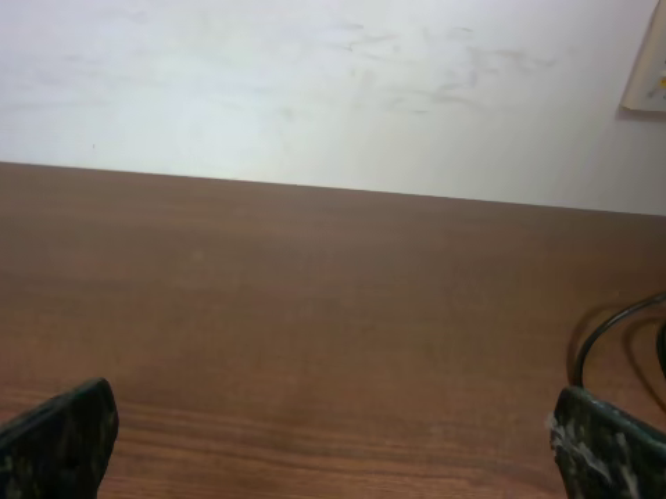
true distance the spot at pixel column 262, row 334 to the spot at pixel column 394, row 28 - 387 millimeters
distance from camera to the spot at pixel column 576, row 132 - 571 millimeters
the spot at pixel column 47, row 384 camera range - 305 millimeters
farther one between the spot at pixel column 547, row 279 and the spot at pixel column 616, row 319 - The spot at pixel column 547, row 279
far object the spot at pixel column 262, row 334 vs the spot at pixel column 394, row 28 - The spot at pixel column 394, row 28
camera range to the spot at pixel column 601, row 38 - 515 millimeters
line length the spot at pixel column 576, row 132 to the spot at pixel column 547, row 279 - 232 millimeters
